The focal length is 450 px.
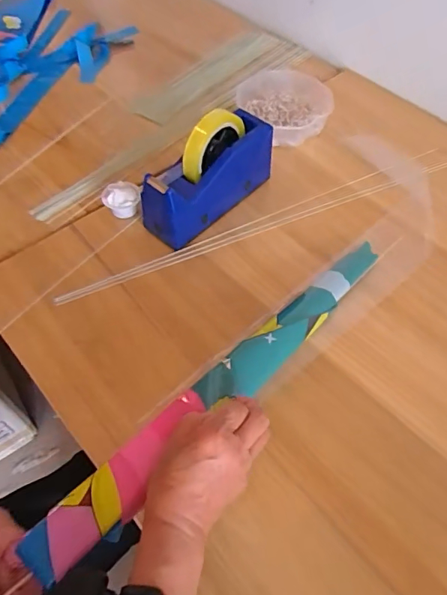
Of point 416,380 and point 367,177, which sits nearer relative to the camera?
point 416,380

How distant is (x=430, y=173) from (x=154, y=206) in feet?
1.464

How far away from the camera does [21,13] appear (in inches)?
39.26

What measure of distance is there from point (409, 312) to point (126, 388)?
0.361 metres

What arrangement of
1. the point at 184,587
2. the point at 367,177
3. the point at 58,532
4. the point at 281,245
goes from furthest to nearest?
the point at 367,177 > the point at 281,245 > the point at 58,532 > the point at 184,587

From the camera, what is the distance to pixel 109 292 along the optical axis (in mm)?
579

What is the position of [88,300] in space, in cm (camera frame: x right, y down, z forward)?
(-17.1, 0.4, 57.1)

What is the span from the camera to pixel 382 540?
16.53 inches

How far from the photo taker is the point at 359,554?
16.22 inches

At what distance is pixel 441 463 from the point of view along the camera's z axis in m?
0.467

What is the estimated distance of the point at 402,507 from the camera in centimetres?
44.0

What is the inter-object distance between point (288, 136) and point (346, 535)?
57.6cm

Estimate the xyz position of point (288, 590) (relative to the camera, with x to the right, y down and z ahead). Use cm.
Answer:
(5.7, 25.6, 39.1)

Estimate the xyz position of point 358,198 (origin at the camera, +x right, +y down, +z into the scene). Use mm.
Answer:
(206, -151, 683)

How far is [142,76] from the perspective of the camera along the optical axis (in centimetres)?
87.6

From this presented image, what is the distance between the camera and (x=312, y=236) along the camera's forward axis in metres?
0.628

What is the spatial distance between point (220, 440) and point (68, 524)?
141 mm

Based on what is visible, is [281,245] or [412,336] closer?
[412,336]

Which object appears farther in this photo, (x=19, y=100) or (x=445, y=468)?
(x=19, y=100)

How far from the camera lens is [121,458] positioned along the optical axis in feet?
1.339

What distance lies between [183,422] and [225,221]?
335 millimetres

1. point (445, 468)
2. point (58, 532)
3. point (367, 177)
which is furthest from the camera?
point (367, 177)

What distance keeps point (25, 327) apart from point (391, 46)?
3.059 ft
